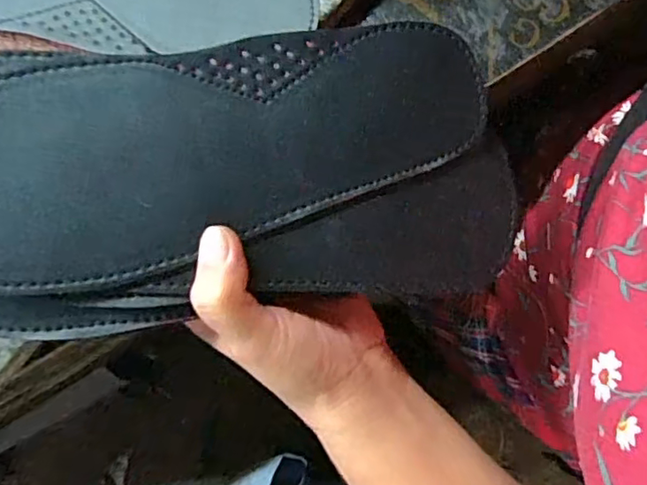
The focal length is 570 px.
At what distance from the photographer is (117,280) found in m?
0.243

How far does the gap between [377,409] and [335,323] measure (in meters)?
0.044

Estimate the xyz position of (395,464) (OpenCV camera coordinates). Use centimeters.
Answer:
(3.5, 9.9, 28.0)

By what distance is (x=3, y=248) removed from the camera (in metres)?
0.236

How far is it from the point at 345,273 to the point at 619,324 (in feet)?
0.409

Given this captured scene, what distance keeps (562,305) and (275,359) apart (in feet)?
0.676

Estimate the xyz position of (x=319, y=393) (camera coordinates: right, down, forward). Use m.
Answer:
(0.000, 0.065, 0.269)

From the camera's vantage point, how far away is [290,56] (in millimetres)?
246

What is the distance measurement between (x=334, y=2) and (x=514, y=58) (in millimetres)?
109

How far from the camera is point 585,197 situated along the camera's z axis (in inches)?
13.79

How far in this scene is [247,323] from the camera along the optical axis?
243 mm

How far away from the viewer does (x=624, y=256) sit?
0.270 metres

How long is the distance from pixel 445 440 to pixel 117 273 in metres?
0.175

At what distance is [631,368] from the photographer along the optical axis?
23.3cm

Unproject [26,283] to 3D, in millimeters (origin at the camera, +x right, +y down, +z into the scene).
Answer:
(-111, 13, 237)

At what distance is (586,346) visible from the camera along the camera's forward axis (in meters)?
0.263

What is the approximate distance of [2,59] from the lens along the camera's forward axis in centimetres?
23.6
